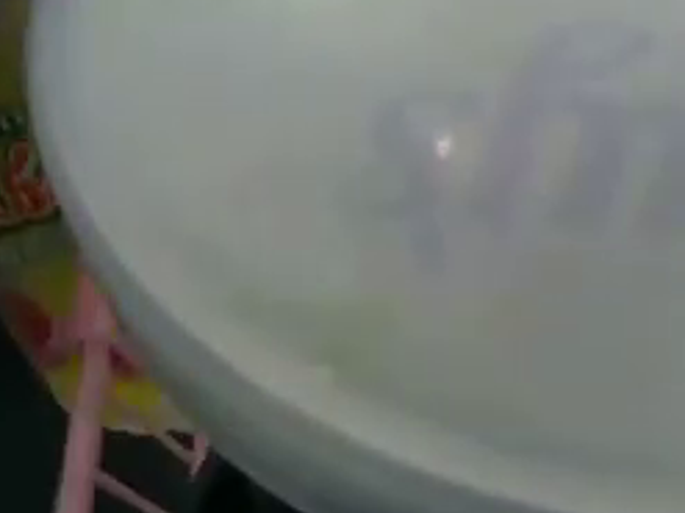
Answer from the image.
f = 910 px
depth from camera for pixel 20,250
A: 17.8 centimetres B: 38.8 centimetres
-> B
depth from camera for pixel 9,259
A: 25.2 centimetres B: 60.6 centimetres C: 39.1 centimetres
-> C
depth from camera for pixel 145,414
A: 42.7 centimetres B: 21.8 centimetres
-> A
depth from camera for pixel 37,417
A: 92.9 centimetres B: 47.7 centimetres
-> B
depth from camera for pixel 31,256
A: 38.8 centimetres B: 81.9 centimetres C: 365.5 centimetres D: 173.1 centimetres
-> A
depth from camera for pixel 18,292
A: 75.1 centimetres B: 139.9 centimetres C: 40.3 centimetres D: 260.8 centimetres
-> C
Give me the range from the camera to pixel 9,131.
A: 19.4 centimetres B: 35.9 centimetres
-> B
